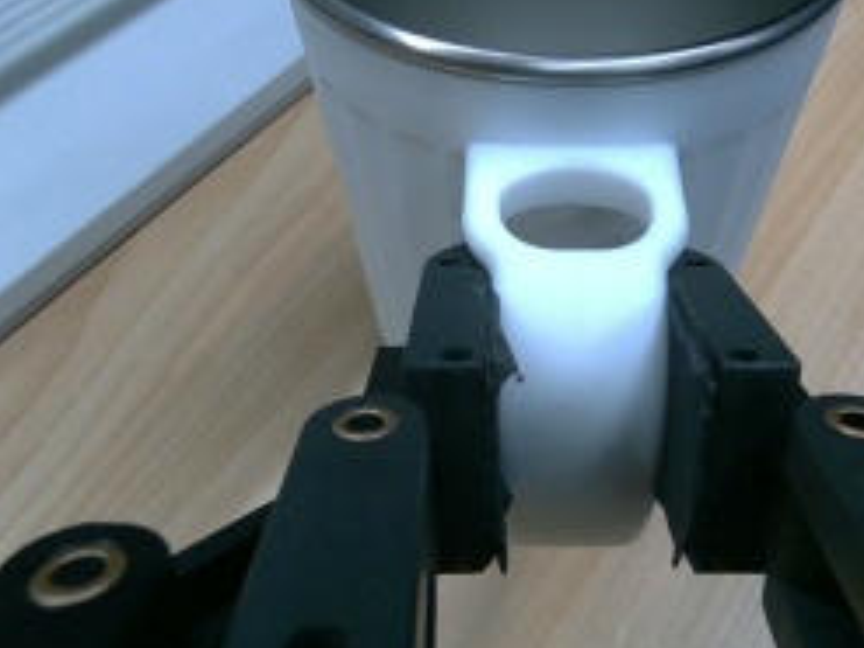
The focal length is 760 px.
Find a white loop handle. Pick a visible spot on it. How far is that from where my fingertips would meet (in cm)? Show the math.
Where the fingertips would meet: at (582, 339), depth: about 11.2 cm
White loop handle: at (599, 341), depth: about 8.6 cm
Ahead = object depth - fingertip depth = 8.6 - 11.2 = -2.6 cm
Right of the fingertips: about 0.0 cm
Down from the fingertips: about 0.0 cm
Straight-line distance = sqrt(ahead^2 + right^2 + down^2) = sqrt((-2.6)^2 + 0.0^2 + 0.0^2) = 2.6 cm
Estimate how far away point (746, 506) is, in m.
0.083
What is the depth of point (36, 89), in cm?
25.6
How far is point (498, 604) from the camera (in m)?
0.173
